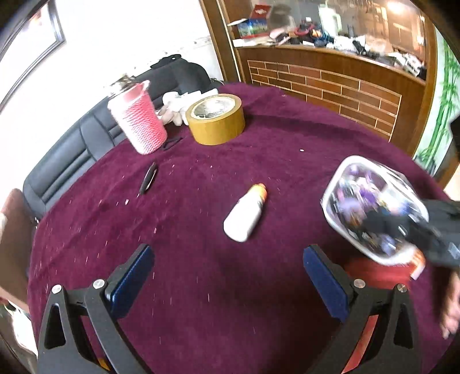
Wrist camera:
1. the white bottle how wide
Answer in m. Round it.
0.03 metres, roughly.
